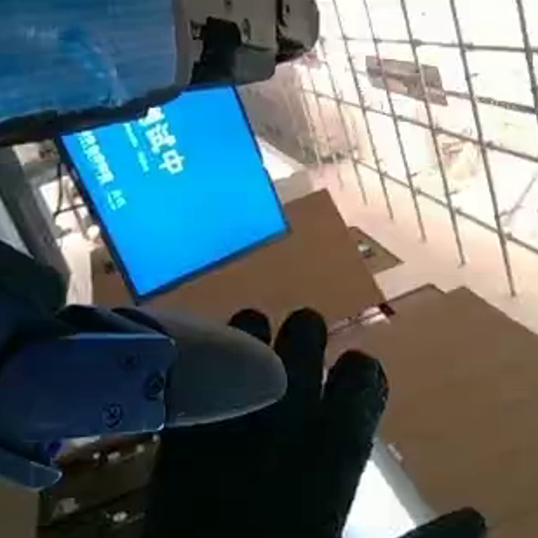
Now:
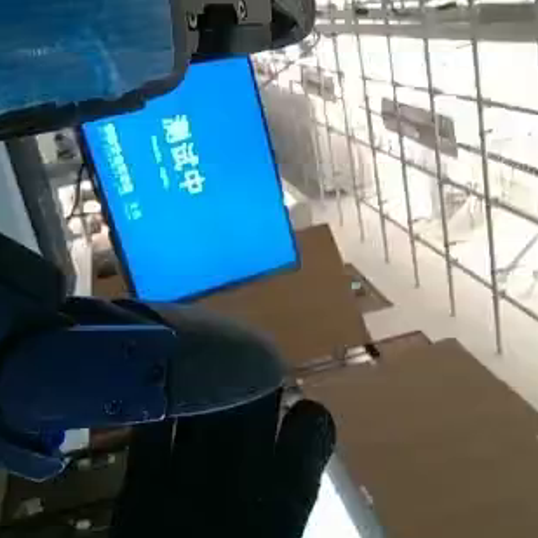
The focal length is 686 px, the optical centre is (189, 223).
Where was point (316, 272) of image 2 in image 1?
[315, 238]
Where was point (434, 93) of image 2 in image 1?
[416, 44]
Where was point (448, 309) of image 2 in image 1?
[457, 258]
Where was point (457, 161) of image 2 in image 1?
[447, 109]
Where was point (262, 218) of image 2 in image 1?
[246, 191]
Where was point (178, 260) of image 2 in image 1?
[168, 242]
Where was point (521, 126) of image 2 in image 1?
[506, 65]
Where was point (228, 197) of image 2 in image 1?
[211, 173]
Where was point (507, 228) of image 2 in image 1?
[505, 170]
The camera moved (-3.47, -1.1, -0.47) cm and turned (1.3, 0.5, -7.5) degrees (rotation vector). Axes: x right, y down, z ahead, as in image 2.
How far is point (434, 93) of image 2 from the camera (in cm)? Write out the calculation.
Same point in image 1: (416, 44)
Lens distortion: small
Without the rotation = (416, 44) rotated by (-1.3, -0.5, 7.5) degrees = (428, 91)
Parallax in x = 428 - 434 = -6 px, too small to triangulate
Depth by eye: about 398.6 cm
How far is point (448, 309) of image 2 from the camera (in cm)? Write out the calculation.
Same point in image 1: (457, 258)
Lens distortion: small
Without the rotation = (457, 258) rotated by (-1.3, -0.5, 7.5) degrees = (443, 308)
Parallax in x = 443 - 448 = -5 px, too small to triangulate
Depth by eye: about 416.0 cm
